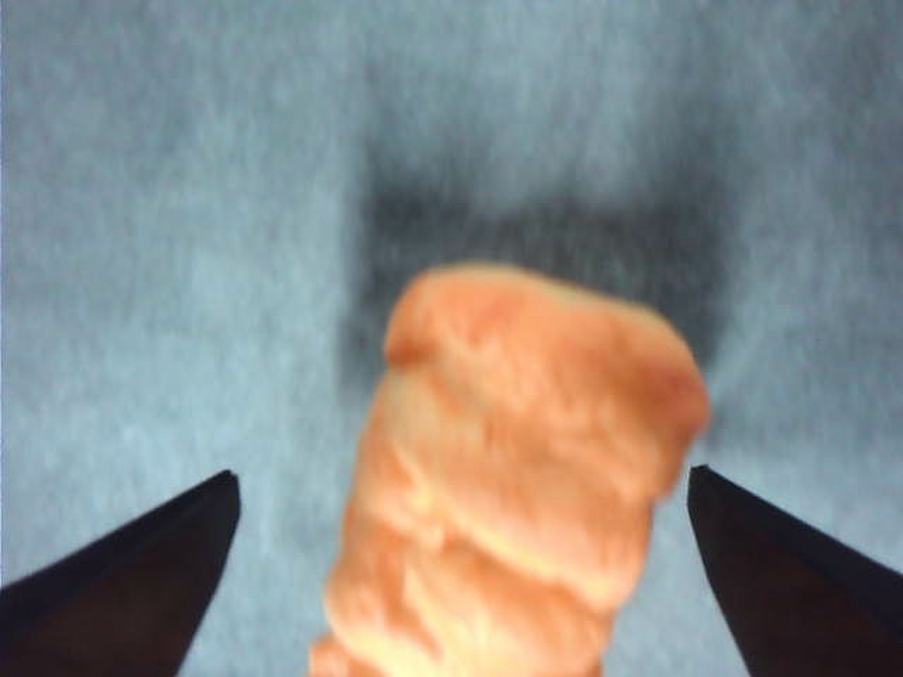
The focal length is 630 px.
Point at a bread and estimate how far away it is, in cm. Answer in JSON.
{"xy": [541, 405], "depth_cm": 10.2}
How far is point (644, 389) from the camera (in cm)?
10.0
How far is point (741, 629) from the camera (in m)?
0.10
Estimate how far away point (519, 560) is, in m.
0.10
